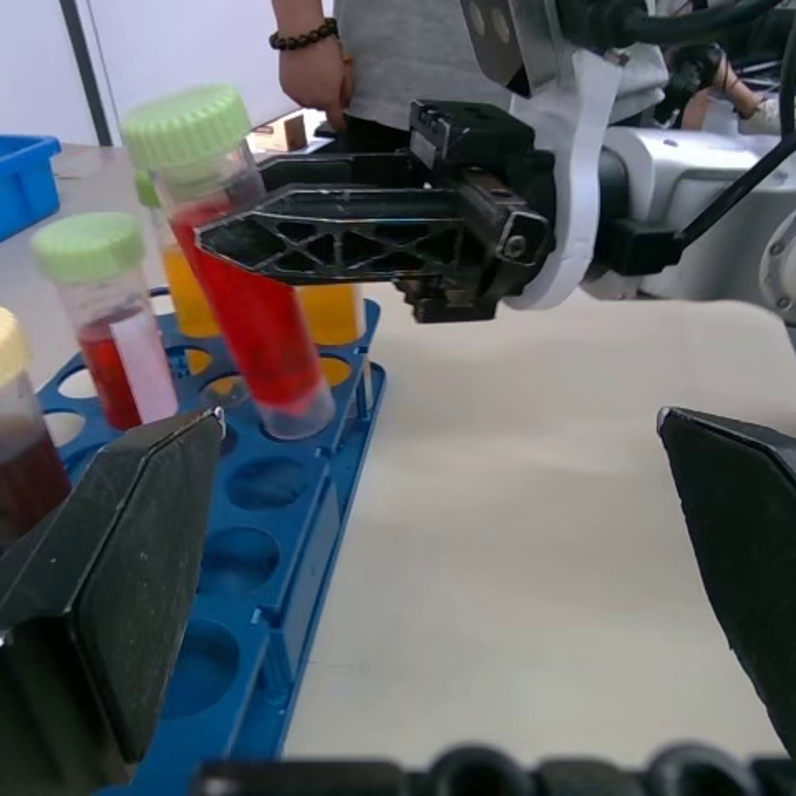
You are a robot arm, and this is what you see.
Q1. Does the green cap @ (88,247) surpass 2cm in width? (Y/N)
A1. Y

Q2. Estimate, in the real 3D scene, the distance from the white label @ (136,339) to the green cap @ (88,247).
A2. 4cm

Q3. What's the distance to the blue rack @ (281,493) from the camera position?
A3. 23cm

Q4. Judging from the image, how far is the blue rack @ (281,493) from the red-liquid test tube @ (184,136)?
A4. 12cm

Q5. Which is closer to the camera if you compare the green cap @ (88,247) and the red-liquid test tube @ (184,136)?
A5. The red-liquid test tube

